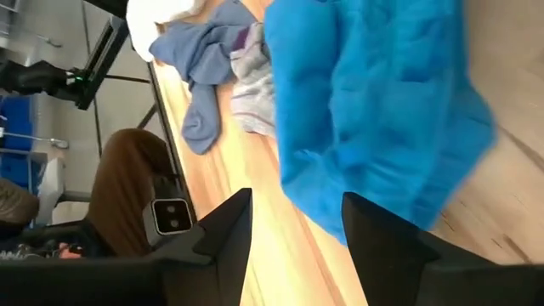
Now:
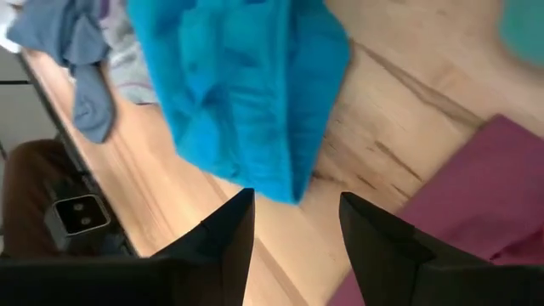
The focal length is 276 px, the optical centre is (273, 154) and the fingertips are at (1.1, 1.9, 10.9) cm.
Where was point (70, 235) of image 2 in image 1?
[162, 233]
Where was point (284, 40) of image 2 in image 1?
[443, 126]
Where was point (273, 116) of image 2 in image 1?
[405, 191]
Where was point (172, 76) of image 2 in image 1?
[299, 122]
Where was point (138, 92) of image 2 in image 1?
[253, 123]
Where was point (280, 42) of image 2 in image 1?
[438, 129]
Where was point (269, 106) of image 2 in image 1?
[406, 182]
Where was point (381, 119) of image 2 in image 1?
[516, 213]
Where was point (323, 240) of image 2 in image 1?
out of view
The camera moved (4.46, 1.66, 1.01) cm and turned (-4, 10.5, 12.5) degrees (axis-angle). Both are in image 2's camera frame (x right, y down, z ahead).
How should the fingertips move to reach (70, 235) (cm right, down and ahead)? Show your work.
Same point in image 1: (162, 233)
Lens distortion: small
Corrected for the turn = (162, 233) rotated by (4, -10.5, -12.5) degrees = (121, 248)
Shift in x = 121 - 70 = 51 px
Pixels from centre = 121 - 273 = -152 px
Depth = (focal length * move right - pixels from centre * move ahead) / shift = (276 * 4.46 - (-152) * 1.01) / 51 = (1230.96 - (-153.52)) / 51 = 1384.48 / 51 = 27.1 cm
Right of the camera: about -20.1 cm
Down from the camera: about 8.0 cm
Offset = (right, down, depth) - fingertips = (-20.1, 8.0, 27.1) - (1.1, 1.9, 10.9) = (-21.2, 6.1, 16.2) cm
Is that point where the fingertips would close? no
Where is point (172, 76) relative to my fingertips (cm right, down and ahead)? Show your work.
Same point in image 1: (299, 122)
Lens distortion: small
Corrected for the turn = (299, 122) rotated by (4, -10.5, -12.5) degrees = (239, 103)
Shift in x = 239 - 172 = 67 px
Pixels from centre = 239 - 273 = -34 px
Depth = (focal length * move right - pixels from centre * move ahead) / shift = (276 * 4.46 - (-34) * 1.01) / 67 = (1230.96 - (-34.34)) / 67 = 1265.3 / 67 = 18.9 cm
Right of the camera = (x - centre x) * depth / focal length = (172 - 273) * 18.9 / 276 = -6.9 cm
Down from the camera = (y - centre y) * depth / focal length = (76 - 154) * 18.9 / 276 = -5.3 cm
Offset = (right, down, depth) - fingertips = (-6.9, -5.3, 18.9) - (1.1, 1.9, 10.9) = (-8.0, -7.2, 8.0) cm
Is that point where the fingertips would close? no
